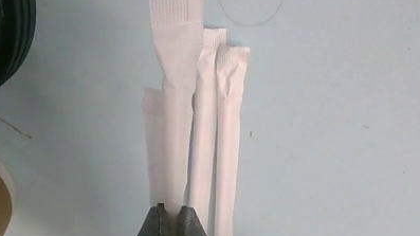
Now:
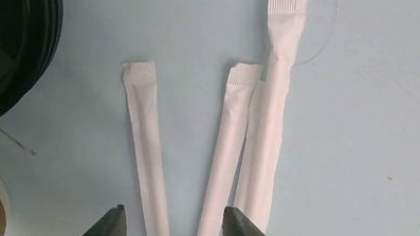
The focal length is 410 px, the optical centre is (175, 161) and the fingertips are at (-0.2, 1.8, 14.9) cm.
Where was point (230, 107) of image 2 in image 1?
[201, 72]
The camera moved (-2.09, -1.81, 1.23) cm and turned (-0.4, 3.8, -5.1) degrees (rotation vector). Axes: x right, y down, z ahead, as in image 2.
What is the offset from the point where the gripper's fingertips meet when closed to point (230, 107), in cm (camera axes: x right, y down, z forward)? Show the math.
Same point in image 1: (201, 72)
Lens distortion: small
Without the rotation = (201, 72) rotated by (0.4, -3.8, 5.1) degrees = (182, 71)
Shift in x = 182 − 230 = -48 px
Pixels from centre = 182 − 175 = 7 px
Depth = (focal length × move right − pixels from centre × move ahead) ÷ shift = (410 × (-2.09) − 7 × 1.23) ÷ (-48) = (-856.9 − 8.61) ÷ (-48) = -865.51 ÷ (-48) = 18.0 cm
Right of the camera = (x − centre x) × depth ÷ focal length = (230 − 175) × 18.0 ÷ 410 = 2.4 cm
Down from the camera = (y − centre y) × depth ÷ focal length = (107 − 161) × 18.0 ÷ 410 = -2.4 cm
Offset = (right, down, depth) − fingertips = (2.4, -2.4, 18.0) − (-0.2, 1.8, 14.9) = (2.6, -4.2, 3.1) cm
Between the fingers? no
